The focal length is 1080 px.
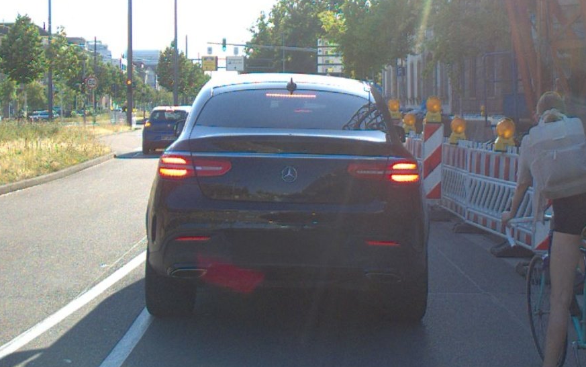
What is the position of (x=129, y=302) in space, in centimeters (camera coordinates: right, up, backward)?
(-127, -88, -853)

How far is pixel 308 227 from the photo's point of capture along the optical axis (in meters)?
6.96

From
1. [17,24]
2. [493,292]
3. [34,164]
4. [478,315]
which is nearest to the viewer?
[478,315]

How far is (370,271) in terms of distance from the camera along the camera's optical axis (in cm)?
700

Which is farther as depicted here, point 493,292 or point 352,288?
point 493,292

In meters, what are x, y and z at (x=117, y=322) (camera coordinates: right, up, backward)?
(-1.23, -0.93, -7.76)

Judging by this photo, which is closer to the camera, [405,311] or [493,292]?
[405,311]

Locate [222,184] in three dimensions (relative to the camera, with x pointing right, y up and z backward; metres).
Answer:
(-0.45, -0.01, -7.04)

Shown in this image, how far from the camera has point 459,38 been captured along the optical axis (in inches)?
1218

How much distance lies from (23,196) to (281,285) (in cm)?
1120

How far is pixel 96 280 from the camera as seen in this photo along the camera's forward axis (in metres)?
9.58

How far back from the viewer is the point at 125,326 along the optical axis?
7572 mm

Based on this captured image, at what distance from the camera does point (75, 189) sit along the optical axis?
1956 cm

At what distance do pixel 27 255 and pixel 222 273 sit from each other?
4.55 metres

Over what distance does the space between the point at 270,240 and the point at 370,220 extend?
0.65m

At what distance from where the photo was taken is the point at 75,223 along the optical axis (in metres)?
13.8

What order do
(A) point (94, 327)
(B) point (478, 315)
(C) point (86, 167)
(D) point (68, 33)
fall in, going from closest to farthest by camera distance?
(A) point (94, 327), (B) point (478, 315), (C) point (86, 167), (D) point (68, 33)

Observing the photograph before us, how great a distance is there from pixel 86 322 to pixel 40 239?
4.63 metres

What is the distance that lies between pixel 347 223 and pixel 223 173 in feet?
2.81

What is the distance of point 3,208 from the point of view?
15.8 metres

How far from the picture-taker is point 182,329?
23.2 feet

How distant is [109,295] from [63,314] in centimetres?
83

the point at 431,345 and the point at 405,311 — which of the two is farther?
the point at 405,311
